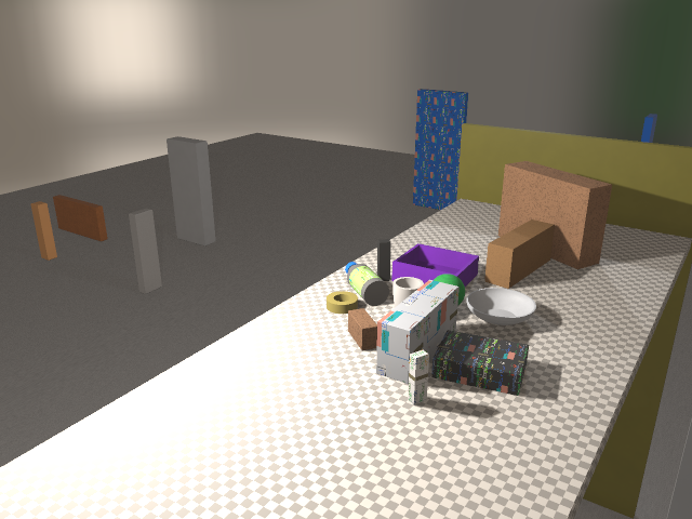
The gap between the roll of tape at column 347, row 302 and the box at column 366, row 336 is 66 millimeters.
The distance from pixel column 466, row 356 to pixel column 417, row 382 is 109 millimeters.
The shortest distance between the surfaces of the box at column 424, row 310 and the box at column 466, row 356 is 6 millimeters.
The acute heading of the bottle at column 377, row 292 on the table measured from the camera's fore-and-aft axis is 21°.
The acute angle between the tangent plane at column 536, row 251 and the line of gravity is 0°.
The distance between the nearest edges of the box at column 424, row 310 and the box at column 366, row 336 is 36 millimeters.
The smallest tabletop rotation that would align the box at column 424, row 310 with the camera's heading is 32°.
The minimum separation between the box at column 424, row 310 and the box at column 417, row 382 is 33 millimeters.
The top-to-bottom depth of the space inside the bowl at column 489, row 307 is 30 millimeters.
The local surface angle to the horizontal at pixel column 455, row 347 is 0°.
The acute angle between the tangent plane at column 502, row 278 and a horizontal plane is 90°.
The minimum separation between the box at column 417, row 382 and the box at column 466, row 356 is 52 millimeters.
